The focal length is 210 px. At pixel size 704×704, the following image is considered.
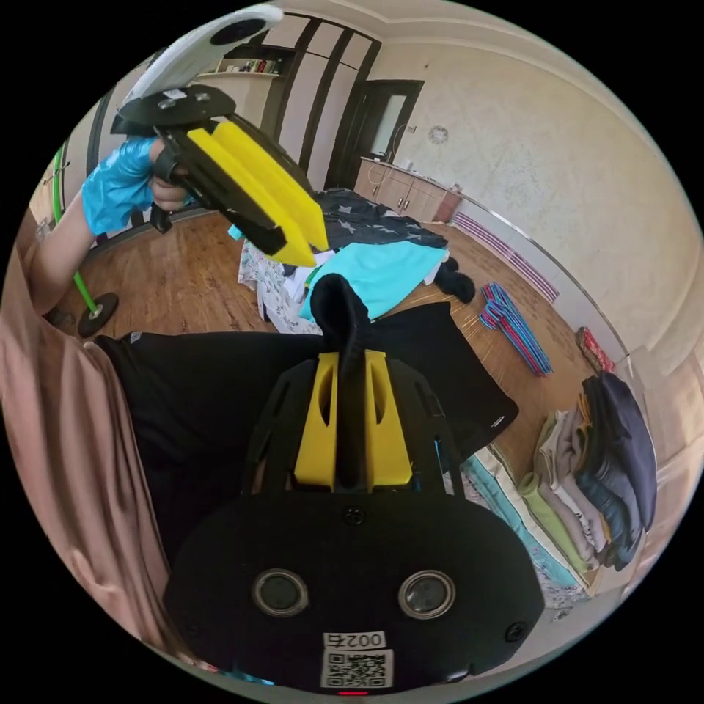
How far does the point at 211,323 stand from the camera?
1058mm

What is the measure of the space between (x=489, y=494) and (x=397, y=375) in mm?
483

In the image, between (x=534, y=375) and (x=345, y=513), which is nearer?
(x=345, y=513)

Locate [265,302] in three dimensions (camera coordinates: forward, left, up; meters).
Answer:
(0.898, 0.416, 0.250)

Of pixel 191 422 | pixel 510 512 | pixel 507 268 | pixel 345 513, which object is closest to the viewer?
pixel 345 513

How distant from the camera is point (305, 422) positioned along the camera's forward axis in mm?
75

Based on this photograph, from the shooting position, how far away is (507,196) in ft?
4.419

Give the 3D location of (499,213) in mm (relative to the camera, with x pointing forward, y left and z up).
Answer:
(1497, -1489, 1463)

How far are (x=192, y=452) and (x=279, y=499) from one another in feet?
0.738

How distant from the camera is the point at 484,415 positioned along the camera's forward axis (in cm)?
39.1

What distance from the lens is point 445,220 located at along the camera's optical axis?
1820mm

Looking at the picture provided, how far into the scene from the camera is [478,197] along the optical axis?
1.564m

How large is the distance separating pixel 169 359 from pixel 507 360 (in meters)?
0.855

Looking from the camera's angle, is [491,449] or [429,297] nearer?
[491,449]

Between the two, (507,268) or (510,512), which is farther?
(507,268)

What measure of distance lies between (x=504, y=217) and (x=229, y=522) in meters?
2.578

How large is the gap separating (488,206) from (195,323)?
2772mm

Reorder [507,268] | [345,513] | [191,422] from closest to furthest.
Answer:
1. [345,513]
2. [191,422]
3. [507,268]

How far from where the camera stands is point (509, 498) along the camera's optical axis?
31.6 cm

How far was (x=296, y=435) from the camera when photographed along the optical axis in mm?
70

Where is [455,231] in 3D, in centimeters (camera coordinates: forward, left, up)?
(168.1, -99.0, 122.6)

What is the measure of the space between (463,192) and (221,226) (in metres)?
2.690

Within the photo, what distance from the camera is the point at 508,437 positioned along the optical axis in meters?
0.400
